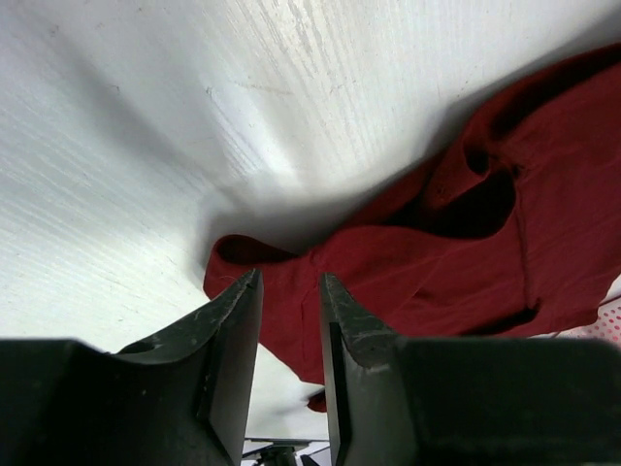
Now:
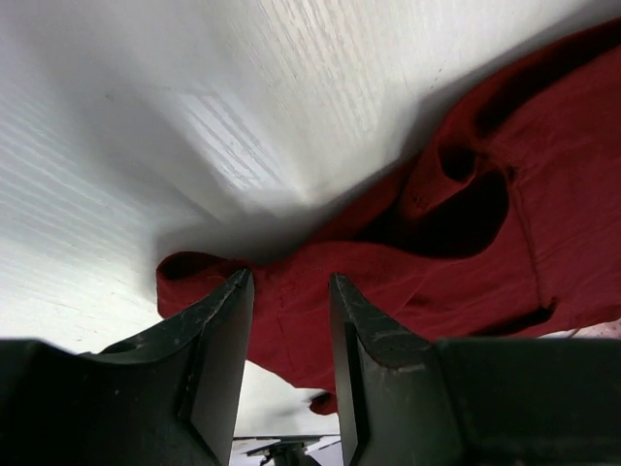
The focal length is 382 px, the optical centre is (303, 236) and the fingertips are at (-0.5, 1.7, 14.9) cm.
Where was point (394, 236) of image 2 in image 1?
[418, 224]
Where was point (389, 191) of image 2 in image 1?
[416, 183]
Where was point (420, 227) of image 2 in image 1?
[441, 217]
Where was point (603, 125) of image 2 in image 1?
[594, 134]
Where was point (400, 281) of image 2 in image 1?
[419, 262]
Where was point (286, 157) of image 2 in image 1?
[332, 151]
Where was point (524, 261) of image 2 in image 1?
[516, 260]
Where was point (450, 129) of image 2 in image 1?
[472, 131]
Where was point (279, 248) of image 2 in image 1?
[312, 235]
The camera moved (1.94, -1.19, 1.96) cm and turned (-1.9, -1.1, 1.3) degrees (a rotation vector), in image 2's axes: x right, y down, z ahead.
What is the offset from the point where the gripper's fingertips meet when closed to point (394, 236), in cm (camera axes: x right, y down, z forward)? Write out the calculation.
Same point in image 1: (418, 224)
Lens distortion: small
With the camera's turn undone = (418, 224) rotated by (1.9, 1.1, -1.3) degrees = (426, 208)
Parallax in x = 426 - 394 = 32 px
Pixels from centre = 426 - 303 = 123 px
Depth = (focal length × move right - pixels from centre × move ahead) / parallax = (382 × 1.94 - 123 × 1.96) / 32 = (741.08 - 241.08) / 32 = 500 / 32 = 15.6 cm
Right of the camera = (x - centre x) × depth / focal length = (394 - 303) × 15.6 / 382 = 3.7 cm
Down from the camera = (y - centre y) × depth / focal length = (236 - 236) × 15.6 / 382 = 0.0 cm
Offset = (right, down, depth) - fingertips = (3.7, 0.0, 15.6) - (-0.5, 1.7, 14.9) = (4.2, -1.7, 0.7) cm
Between the fingers? no
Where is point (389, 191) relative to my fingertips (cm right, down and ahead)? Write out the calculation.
Same point in image 1: (416, 183)
Lens distortion: small
With the camera's turn undone = (416, 183) rotated by (1.9, 1.1, -1.3) degrees = (423, 167)
Parallax in x = 423 - 389 = 34 px
Pixels from centre = 423 - 303 = 120 px
Depth = (focal length × move right - pixels from centre × move ahead) / parallax = (382 × 1.94 - 120 × 1.96) / 34 = (741.08 - 235.2) / 34 = 505.88 / 34 = 14.9 cm
Right of the camera = (x - centre x) × depth / focal length = (389 - 303) × 14.9 / 382 = 3.4 cm
Down from the camera = (y - centre y) × depth / focal length = (191 - 236) × 14.9 / 382 = -1.8 cm
Offset = (right, down, depth) - fingertips = (3.4, -1.8, 14.9) - (-0.5, 1.7, 14.9) = (3.9, -3.5, 0.0) cm
Between the fingers? no
